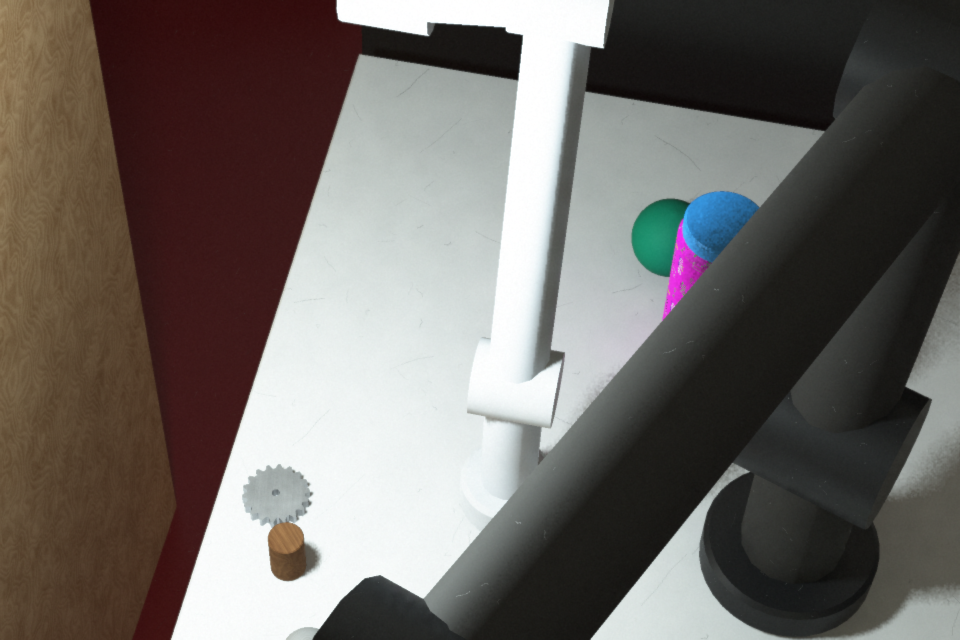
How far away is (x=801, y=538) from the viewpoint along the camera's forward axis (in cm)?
145.8

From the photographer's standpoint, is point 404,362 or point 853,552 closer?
point 853,552

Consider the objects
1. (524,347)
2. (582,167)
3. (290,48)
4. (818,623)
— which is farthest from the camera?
(290,48)

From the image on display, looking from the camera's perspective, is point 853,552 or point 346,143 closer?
point 853,552

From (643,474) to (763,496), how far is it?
450 mm

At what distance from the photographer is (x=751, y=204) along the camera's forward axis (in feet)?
5.16

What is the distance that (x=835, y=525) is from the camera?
1.45 m

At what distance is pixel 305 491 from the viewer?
157.4 centimetres

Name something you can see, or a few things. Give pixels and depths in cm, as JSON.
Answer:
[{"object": "cylinder", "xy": [287, 551], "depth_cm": 150.3}]

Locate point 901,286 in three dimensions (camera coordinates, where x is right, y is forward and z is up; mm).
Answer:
(265, 1268, 21)

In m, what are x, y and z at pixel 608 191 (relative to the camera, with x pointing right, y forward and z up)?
(0.113, 1.778, 0.113)

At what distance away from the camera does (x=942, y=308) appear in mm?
1713

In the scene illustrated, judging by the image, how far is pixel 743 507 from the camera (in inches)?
60.96

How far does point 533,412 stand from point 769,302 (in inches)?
15.07

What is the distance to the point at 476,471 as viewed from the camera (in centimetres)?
156.0

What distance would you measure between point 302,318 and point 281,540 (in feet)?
0.80

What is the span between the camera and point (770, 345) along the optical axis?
1.07m

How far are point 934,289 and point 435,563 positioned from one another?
1.541 ft
